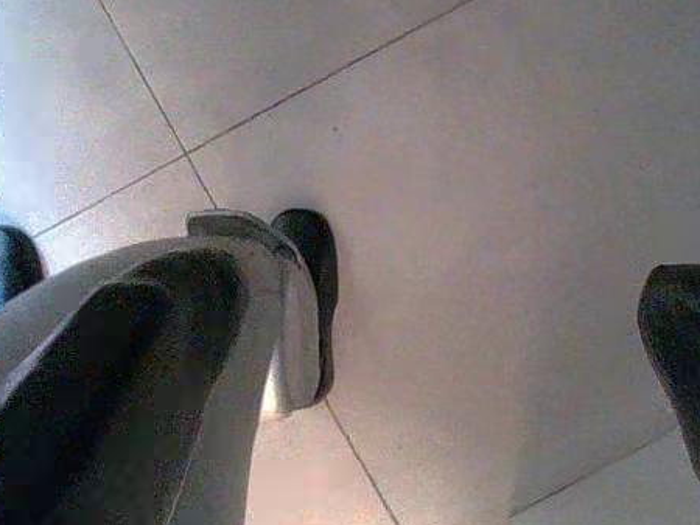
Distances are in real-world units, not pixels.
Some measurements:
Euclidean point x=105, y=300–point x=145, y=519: 0.026 m
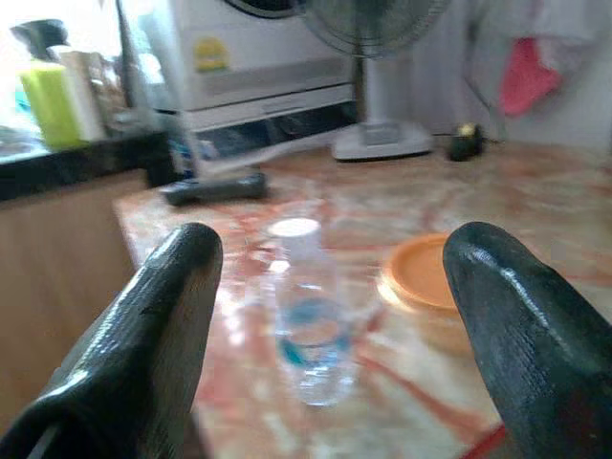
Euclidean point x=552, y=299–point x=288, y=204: 0.627 m
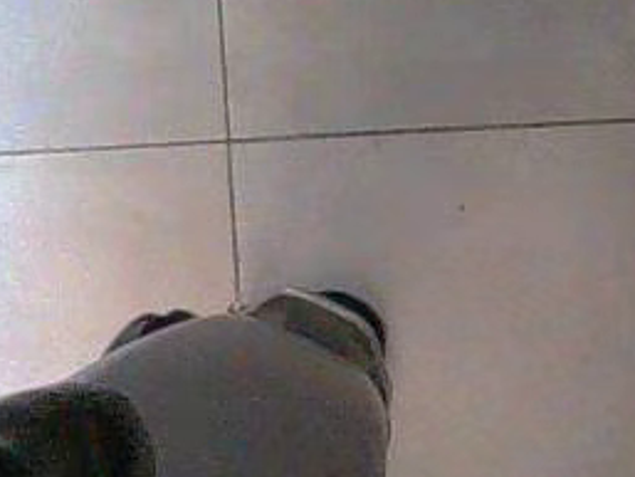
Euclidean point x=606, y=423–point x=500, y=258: 0.123 m
